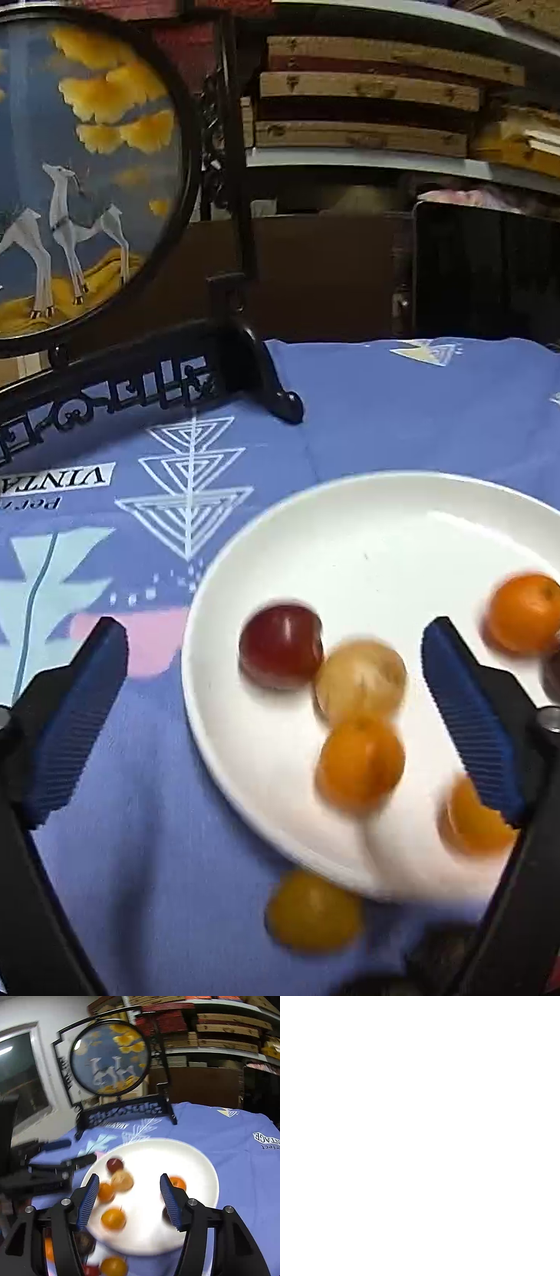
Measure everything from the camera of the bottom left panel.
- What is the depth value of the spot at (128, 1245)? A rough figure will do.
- 13 centimetres
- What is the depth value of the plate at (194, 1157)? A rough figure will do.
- 26 centimetres
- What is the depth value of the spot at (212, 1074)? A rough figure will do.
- 86 centimetres
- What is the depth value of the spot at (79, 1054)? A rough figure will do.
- 39 centimetres
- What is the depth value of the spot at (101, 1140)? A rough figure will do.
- 44 centimetres
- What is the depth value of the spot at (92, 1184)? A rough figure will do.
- 10 centimetres
